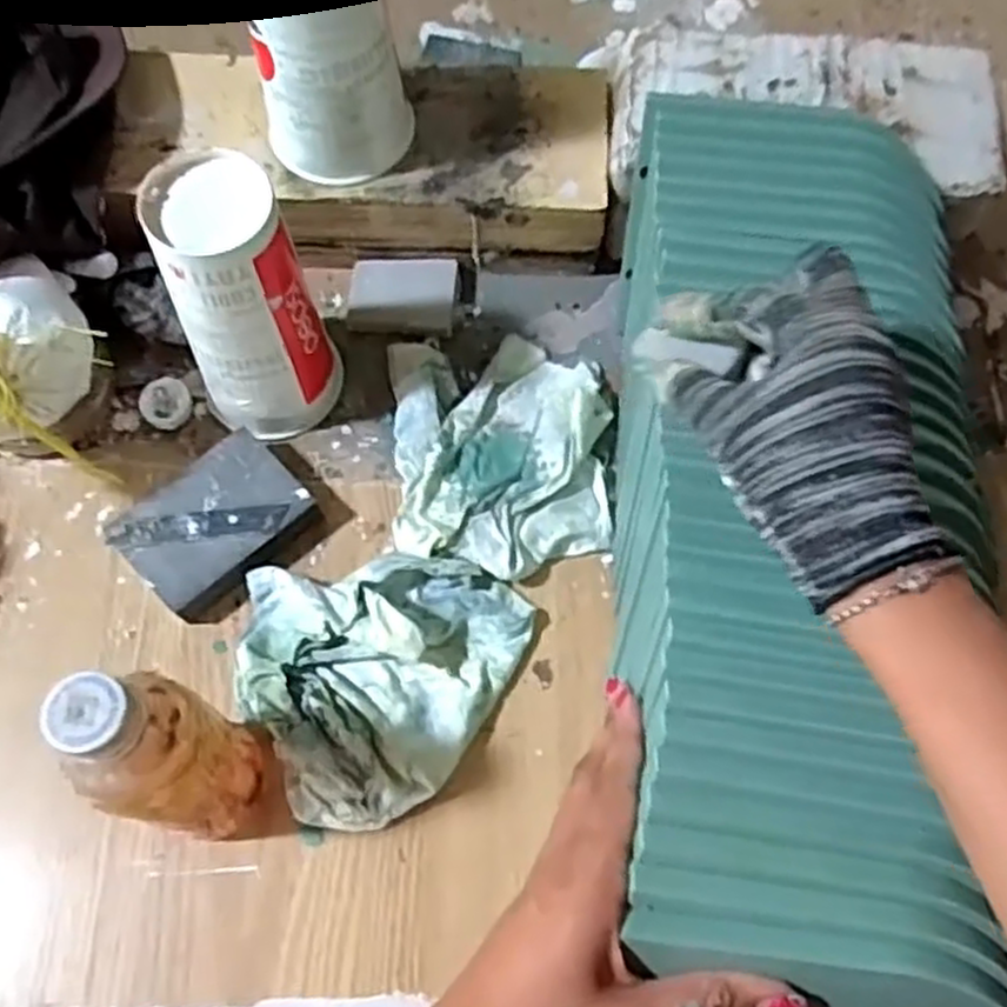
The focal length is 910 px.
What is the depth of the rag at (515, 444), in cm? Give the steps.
Edges: (506, 335), (506, 582)
Actual size ≈ 14.4 cm
Size in pixels = 582 − 335 = 247 px
Distance = focal length × actual size ÷ size in pixels = 910 × 14.4 ÷ 247 = 53.1 cm
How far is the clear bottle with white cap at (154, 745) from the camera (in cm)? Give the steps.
Edges: (39, 720), (266, 777)
Actual size ≈ 10.0 cm
Size in pixels = √((266 − 39)² + (777 − 720)²) = 234 px
Distance = focal length × actual size ÷ size in pixels = 910 × 10.0 ÷ 234 = 38.9 cm
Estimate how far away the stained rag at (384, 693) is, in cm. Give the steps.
Edges: (237, 646), (530, 646)
Actual size ≈ 15.2 cm
Size in pixels = 530 − 237 = 293 px
Distance = focal length × actual size ÷ size in pixels = 910 × 15.2 ÷ 293 = 47.2 cm
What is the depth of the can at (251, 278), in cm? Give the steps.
Edges: (183, 153), (297, 436)
Actual size ≈ 16.4 cm
Size in pixels = √((297 − 183)² + (436 − 153)²) = 305 px
Distance = focal length × actual size ÷ size in pixels = 910 × 16.4 ÷ 305 = 48.9 cm
